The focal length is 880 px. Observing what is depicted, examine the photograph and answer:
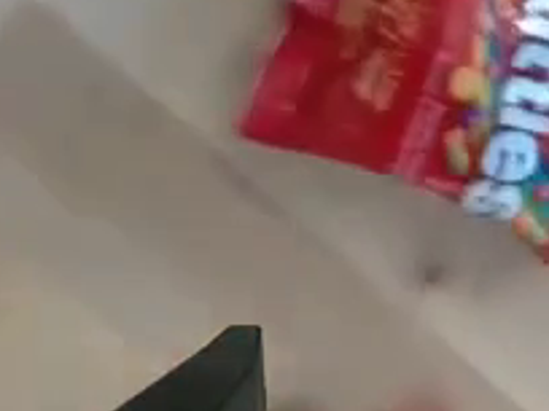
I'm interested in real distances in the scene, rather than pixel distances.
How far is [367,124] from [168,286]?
0.055 metres

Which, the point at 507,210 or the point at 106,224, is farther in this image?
the point at 106,224

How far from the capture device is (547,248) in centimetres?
16.4

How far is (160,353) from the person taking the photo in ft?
0.612

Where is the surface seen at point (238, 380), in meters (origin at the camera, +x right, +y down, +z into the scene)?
(-0.003, 0.018, 0.089)

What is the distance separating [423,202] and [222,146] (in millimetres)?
41

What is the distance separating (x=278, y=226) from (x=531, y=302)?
0.054m

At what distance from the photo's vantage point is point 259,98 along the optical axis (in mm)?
162

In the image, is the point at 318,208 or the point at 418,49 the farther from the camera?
the point at 318,208

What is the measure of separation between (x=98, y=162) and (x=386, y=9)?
6.3cm

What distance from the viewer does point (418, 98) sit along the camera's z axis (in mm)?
153

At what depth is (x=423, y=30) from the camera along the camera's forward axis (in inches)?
5.99

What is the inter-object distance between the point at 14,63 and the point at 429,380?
0.104 meters

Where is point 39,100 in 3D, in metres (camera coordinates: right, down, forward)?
(-0.044, -0.020, 0.172)

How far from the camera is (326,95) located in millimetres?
158

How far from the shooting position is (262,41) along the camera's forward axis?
0.165m

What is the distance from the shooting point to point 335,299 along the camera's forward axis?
0.179 m

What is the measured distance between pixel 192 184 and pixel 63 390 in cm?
5.5

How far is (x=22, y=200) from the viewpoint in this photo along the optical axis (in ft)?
0.586

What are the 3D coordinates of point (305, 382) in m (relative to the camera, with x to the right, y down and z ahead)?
(0.007, 0.038, 0.186)
